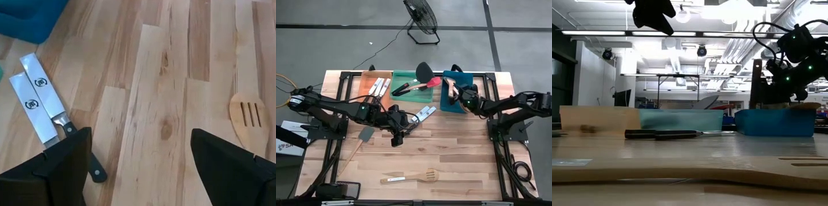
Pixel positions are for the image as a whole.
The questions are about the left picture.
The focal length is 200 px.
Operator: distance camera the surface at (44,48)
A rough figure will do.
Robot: 35 cm
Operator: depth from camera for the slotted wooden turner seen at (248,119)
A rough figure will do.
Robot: 34 cm
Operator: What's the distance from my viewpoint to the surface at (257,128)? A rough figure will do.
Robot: 34 cm
